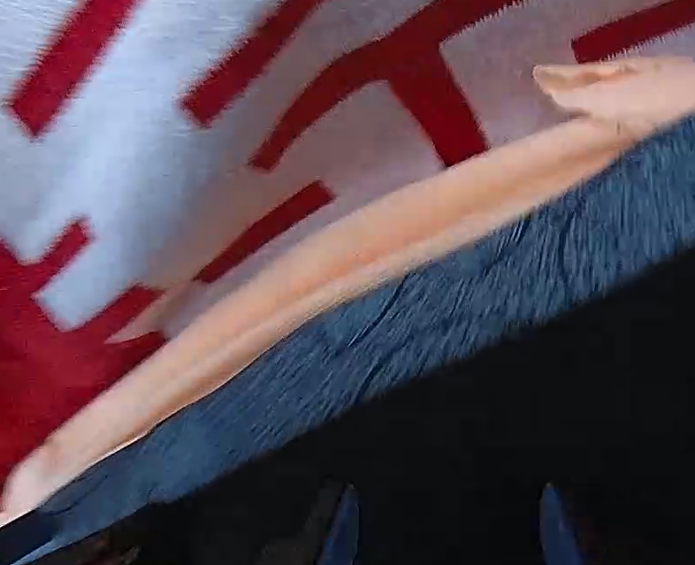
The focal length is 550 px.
How far does the camera sit from pixel (374, 461) in meters? Answer in a sentence.
=> The depth is 0.142m.
Please report the distance between the lens and pixel (602, 466). Measure in meters. Tell me briefly.
=> Approximately 0.108m.
Quick one: depth of pixel (65, 286) in meters? Tell me briefly.
=> 0.207m or so.
